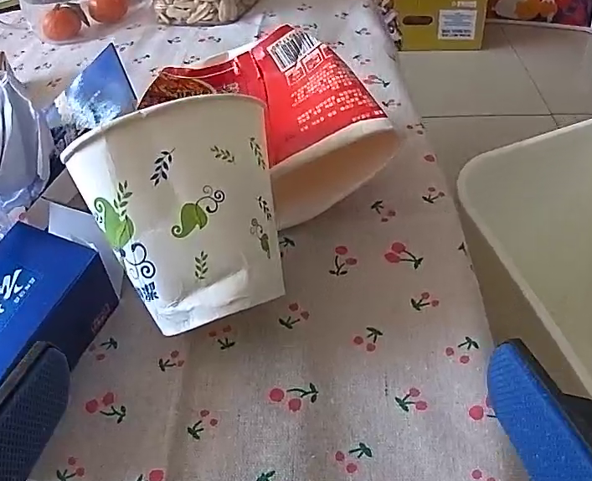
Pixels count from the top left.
### From the viewpoint of this shot, is the surface at (164, 401) under 10 centimeters away? Yes or no?
no

### Camera-to-surface at (413, 442) range? Answer in cm. No need to be exact.
19

### Tell me how far it is between the surface at (28, 431) and the surface at (164, 401). Answer in cm. No need to be exact.
12

### The surface at (28, 431) further away than the surface at (322, 393)? Yes or no?
no

### If I'm looking through this camera, how far away is the surface at (456, 338)? Answer in cm. No need to be exact.
21

### Report the depth value at the surface at (533, 308). Answer in cm. No need to be exact.
27

